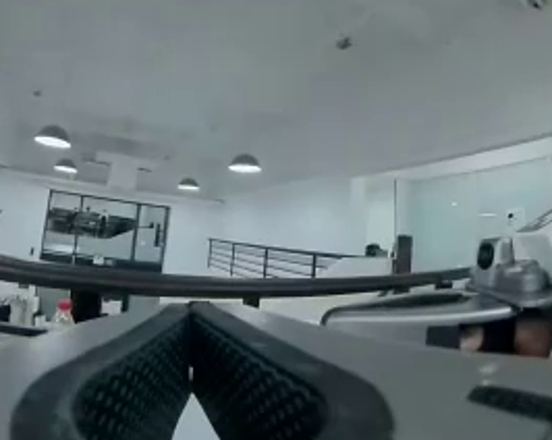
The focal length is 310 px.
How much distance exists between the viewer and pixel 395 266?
404.6cm

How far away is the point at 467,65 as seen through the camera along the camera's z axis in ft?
10.41

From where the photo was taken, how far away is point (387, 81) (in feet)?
13.00

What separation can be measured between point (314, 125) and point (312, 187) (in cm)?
120.0

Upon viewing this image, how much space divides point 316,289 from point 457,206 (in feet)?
14.64

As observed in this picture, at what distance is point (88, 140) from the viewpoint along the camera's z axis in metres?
5.79

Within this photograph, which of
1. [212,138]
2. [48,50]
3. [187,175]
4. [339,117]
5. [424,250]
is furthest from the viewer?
[187,175]

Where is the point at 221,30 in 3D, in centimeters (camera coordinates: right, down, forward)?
(-54.0, -216.9, 311.8)

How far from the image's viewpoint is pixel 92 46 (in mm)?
3095

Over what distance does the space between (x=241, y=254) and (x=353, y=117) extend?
13.207 feet

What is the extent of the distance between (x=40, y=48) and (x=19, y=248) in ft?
17.00

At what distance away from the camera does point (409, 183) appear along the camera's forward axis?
556.6 cm

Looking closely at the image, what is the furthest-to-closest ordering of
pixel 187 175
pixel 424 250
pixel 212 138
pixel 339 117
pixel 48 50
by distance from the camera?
1. pixel 187 175
2. pixel 212 138
3. pixel 424 250
4. pixel 339 117
5. pixel 48 50

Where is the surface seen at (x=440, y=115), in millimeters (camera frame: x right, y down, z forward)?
(1969, -1109, 3500)

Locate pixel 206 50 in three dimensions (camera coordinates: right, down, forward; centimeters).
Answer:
(-79.9, -212.7, 348.5)

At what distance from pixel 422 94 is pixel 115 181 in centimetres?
587.4

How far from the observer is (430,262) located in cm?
528.2

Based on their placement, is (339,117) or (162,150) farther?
(162,150)

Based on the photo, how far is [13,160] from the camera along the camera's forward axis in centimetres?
535.6

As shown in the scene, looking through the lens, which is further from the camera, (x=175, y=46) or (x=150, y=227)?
(x=150, y=227)

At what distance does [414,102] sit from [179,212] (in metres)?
5.71

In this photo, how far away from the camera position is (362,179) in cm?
511.7

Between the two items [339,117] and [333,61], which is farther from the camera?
[339,117]
